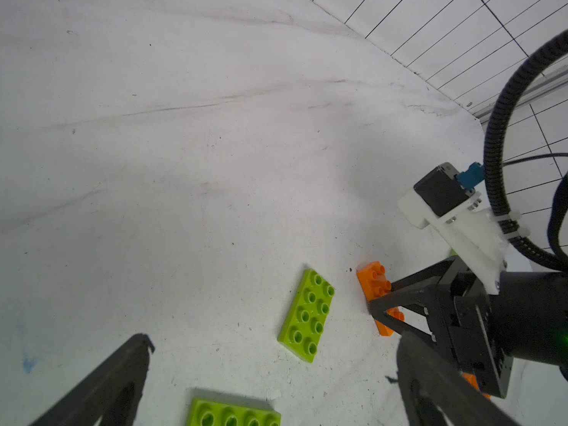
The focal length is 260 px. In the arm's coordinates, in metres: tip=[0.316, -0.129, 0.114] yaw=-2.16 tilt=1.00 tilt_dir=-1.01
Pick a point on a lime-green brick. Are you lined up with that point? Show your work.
Lime-green brick: pixel (307, 316)
Spot straight below the gripper: (182, 330)
Error right in the picture ≈ 0.098 m
Error up in the picture ≈ 0.009 m
Picture right, in the arm's axes = (cos(yaw), sin(yaw)) = (cos(-2.16), sin(-2.16)) = (-0.556, -0.831)
Picture up, in the arm's axes = (-sin(yaw), cos(yaw)) = (0.831, -0.556)
Move = error right * picture right + error up * picture up = 0.098 * (-0.556, -0.831) + 0.009 * (0.831, -0.556) = (-0.047, -0.086) m
Goal = tip + move = (0.316, -0.129) + (-0.047, -0.086) = (0.269, -0.215) m
Length of the move = sqrt((-0.047)^2 + (-0.086)^2) = 0.098 m
Lined up (within 0.02 m)? 0.098 >= 0.02, so no
